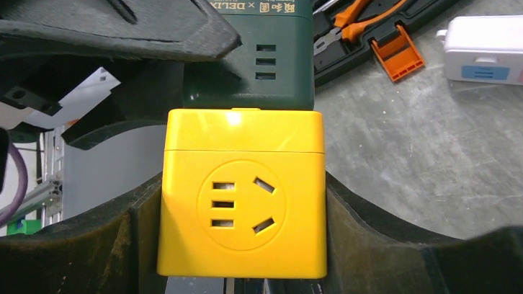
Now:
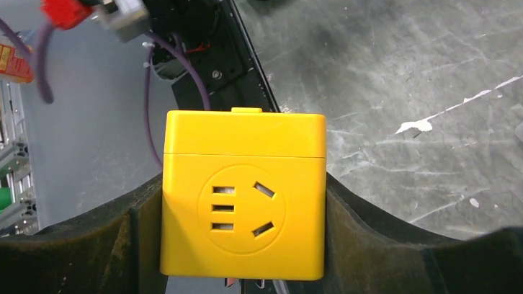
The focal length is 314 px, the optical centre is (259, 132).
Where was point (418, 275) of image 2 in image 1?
on the gripper
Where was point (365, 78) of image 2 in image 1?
[399, 191]
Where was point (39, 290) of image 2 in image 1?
on the gripper
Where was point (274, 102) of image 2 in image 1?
hidden
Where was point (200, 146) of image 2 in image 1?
moved
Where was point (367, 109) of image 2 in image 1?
hidden
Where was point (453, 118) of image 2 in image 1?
hidden
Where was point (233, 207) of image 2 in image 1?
moved
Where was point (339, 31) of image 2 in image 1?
[376, 135]
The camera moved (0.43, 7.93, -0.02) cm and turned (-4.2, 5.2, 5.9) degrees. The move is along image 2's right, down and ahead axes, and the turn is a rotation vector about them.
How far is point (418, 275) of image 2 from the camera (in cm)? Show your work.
In image 1: it moves with the camera, so can't triangulate
Depth by eye ≈ 5.0 cm
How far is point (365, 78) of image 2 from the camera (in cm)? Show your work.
In image 1: (399, 191)
Lens distortion: small
Without the rotation = (399, 191) rotated by (4.2, -5.2, -5.9) degrees = (369, 153)
Shift in y = 153 − 78 = 75 px
Pixels from centre = 153 − 132 = 21 px
Depth = (focal length × move down − pixels from centre × move ahead) ÷ shift = (314 × 7.93 − 21 × (-0.02)) ÷ 75 = (2490.02 − (-0.42)) ÷ 75 = 2490.44 ÷ 75 = 33.2 cm
